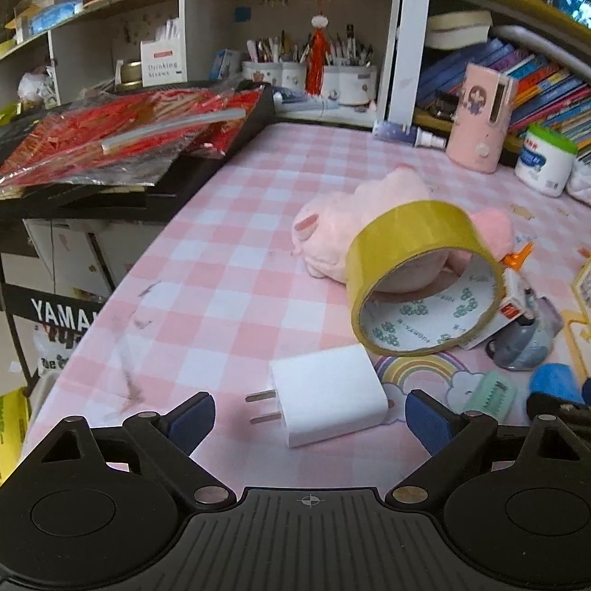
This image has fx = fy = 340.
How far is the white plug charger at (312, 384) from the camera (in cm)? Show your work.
Physical size: about 4.4 cm
Endpoints: (305, 354), (326, 438)
Size in the image = sqrt((326 - 305)^2 + (438 - 354)^2) = 87 px
Depth = focal length * physical size / size in the image = 340 * 4.4 / 87 = 17.2 cm
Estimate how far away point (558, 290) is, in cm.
26.9
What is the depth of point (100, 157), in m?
0.286
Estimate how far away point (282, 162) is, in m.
0.401
